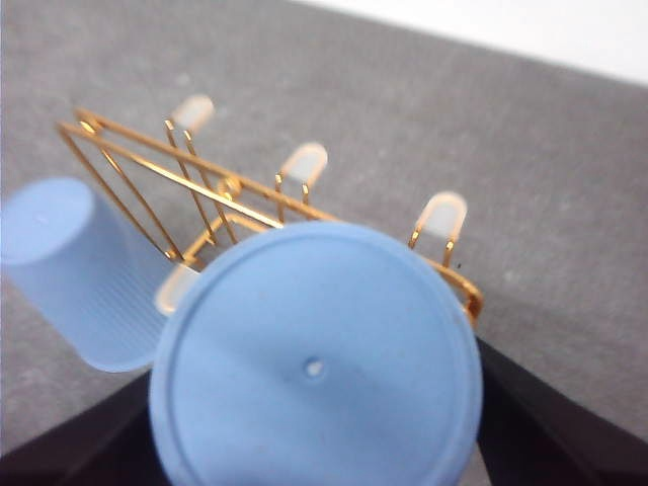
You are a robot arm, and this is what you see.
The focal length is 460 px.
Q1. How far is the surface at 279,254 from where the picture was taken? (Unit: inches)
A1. about 3.3 inches

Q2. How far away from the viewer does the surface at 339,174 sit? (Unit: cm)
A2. about 42.4 centimeters

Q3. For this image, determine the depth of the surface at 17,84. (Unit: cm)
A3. about 53.3 centimeters

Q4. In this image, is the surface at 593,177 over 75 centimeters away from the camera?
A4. nope

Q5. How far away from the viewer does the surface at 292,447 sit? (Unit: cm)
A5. about 7.4 centimeters

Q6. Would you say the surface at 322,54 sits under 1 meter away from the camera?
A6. yep

